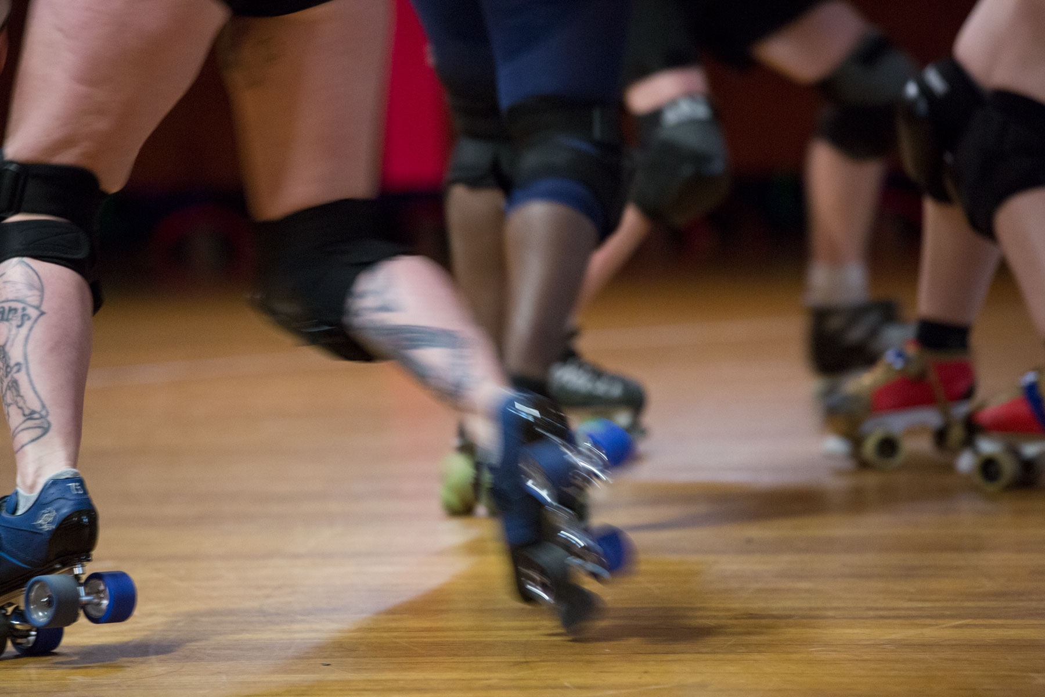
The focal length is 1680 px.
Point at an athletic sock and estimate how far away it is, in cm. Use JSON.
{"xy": [836, 284], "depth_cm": 296.2}
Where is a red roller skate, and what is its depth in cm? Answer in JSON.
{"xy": [901, 405], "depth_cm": 250.7}
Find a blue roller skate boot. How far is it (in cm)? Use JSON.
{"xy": [553, 509], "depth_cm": 166.7}
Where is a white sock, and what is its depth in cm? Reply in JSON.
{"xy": [32, 496], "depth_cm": 171.9}
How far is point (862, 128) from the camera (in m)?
2.853
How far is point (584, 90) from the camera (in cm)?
201.8
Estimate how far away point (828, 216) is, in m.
2.936
